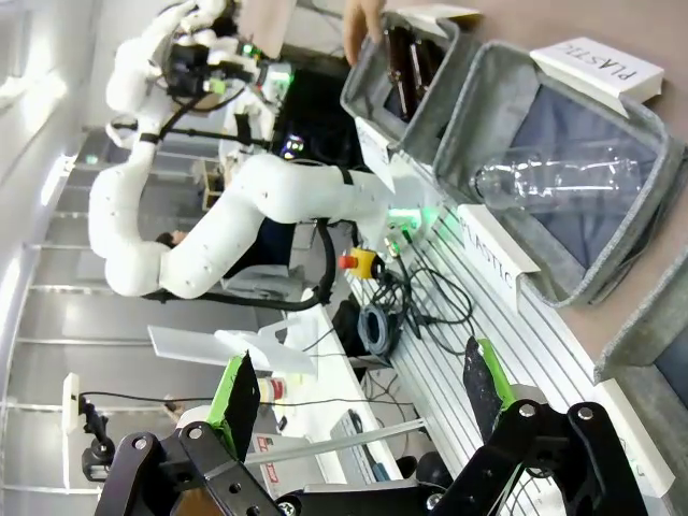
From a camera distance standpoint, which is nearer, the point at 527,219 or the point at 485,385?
the point at 485,385

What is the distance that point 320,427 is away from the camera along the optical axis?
1081 millimetres

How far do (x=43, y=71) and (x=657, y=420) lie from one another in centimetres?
420.8

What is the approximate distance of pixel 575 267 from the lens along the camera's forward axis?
0.41 metres

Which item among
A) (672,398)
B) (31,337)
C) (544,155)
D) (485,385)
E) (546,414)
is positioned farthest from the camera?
(31,337)

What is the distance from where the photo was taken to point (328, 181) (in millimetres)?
768

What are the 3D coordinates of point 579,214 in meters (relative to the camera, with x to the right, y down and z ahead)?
(0.284, -0.063, 0.411)

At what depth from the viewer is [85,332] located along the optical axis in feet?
8.47

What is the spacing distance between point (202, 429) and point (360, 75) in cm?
77.1

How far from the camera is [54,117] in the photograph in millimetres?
3076

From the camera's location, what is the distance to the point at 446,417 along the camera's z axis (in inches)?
31.47

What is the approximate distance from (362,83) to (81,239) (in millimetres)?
3519

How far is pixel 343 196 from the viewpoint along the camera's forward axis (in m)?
0.79

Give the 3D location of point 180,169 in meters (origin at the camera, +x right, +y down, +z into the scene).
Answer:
(-2.215, -1.309, 4.846)

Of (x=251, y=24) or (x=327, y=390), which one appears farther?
(x=251, y=24)

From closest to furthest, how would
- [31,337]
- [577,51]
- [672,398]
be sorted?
[672,398]
[577,51]
[31,337]

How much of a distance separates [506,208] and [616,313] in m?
0.21

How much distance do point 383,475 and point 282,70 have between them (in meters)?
1.65

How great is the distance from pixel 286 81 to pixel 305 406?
4.498 feet

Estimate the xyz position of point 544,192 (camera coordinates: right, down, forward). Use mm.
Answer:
(257, -95, 453)

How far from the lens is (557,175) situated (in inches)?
17.16

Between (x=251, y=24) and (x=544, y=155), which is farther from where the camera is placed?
(x=251, y=24)

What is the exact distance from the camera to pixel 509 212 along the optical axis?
1.641 feet
